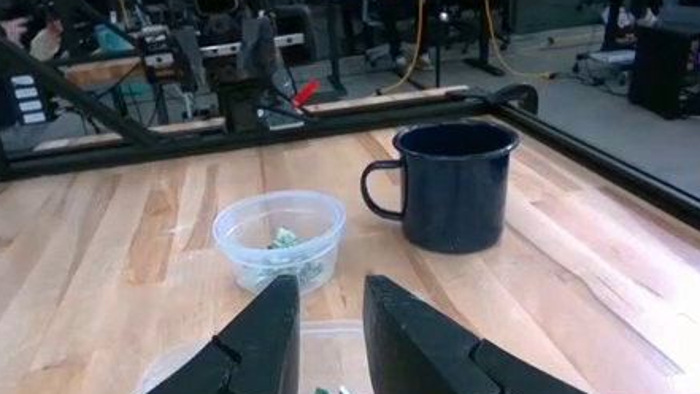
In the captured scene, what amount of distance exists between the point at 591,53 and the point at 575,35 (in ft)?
3.180

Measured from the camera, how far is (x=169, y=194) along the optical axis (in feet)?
1.996

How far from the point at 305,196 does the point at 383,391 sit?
0.361m

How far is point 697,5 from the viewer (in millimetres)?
3368

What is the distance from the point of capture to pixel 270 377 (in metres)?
0.064

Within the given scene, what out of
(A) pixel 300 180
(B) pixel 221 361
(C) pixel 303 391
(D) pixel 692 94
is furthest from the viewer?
(D) pixel 692 94

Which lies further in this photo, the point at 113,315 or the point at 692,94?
the point at 692,94

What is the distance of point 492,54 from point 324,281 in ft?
14.380

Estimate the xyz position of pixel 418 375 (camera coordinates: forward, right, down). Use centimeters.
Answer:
(7.6, 1.0, 2.6)

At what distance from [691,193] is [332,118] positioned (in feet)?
1.528

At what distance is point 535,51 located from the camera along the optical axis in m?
4.542

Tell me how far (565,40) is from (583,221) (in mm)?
4776

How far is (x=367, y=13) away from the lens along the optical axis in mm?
3771

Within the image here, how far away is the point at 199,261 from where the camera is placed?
460 mm

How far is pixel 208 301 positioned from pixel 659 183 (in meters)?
0.433

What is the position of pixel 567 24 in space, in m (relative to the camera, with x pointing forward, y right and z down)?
(4.639, 1.823, -1.453)

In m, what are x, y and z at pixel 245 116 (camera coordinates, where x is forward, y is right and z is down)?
(0.742, -0.153, -0.116)

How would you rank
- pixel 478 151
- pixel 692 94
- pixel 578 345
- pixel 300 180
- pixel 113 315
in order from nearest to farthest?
pixel 578 345 < pixel 113 315 < pixel 478 151 < pixel 300 180 < pixel 692 94

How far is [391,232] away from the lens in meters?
0.487

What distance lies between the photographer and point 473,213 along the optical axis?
0.434 meters

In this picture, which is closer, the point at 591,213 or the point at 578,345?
the point at 578,345

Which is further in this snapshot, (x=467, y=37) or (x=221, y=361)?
(x=467, y=37)

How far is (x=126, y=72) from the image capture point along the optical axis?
5.323ft
